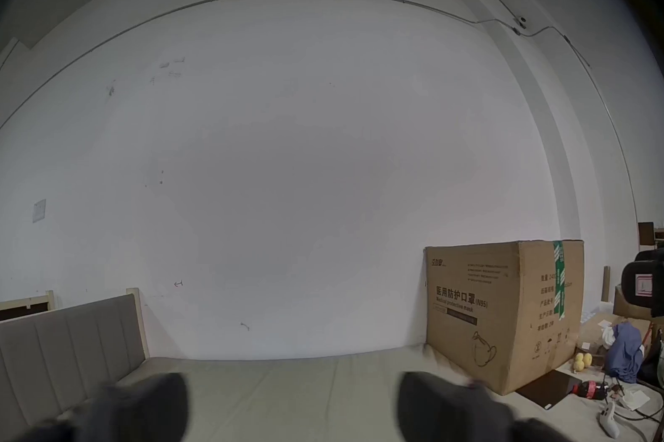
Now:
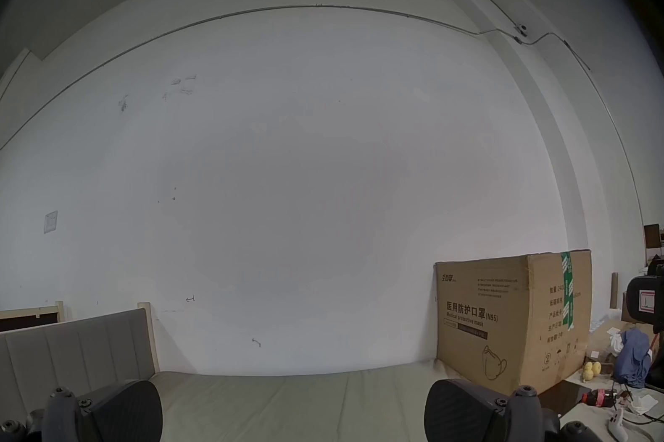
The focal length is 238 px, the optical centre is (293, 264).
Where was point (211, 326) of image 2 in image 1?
[199, 311]
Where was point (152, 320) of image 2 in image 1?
[141, 305]
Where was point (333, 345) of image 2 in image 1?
[322, 328]
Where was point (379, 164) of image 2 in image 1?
[369, 147]
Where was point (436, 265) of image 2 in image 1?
[426, 250]
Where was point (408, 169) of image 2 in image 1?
[399, 153]
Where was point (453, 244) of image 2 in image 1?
[444, 229]
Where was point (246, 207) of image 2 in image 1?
[234, 190]
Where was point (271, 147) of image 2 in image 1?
[259, 129]
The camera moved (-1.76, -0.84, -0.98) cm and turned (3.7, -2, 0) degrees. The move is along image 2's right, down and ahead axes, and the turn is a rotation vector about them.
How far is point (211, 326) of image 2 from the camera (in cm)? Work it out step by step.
Same point in image 1: (199, 311)
Lens distortion: small
Without the rotation = (199, 311) rotated by (-3.7, 2, 0) degrees = (207, 326)
Parallax in x = 207 − 211 = -4 px, too small to triangulate
Depth by eye ≈ 113.3 cm
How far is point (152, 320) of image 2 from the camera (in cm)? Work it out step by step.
Same point in image 1: (141, 305)
Lens distortion: too large to triangulate
Depth by eye ≈ 114.5 cm
